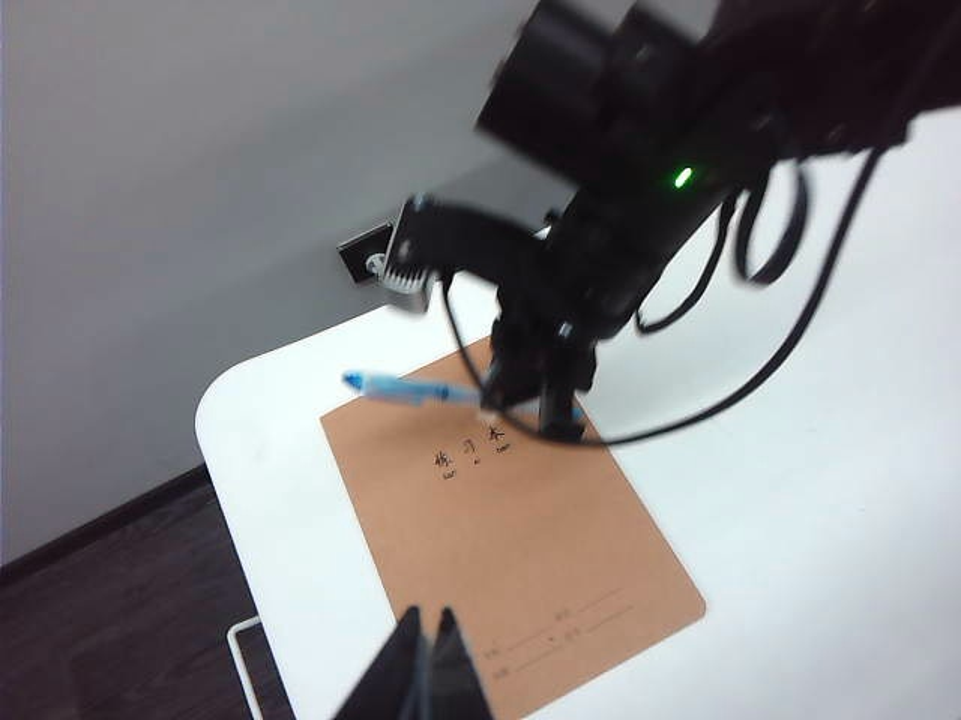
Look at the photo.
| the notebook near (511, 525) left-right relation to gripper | Right |
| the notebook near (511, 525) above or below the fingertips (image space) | Above |
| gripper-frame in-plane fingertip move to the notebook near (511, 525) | Right 1.9 cm, down 24.2 cm |
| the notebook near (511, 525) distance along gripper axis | 28.5 cm |
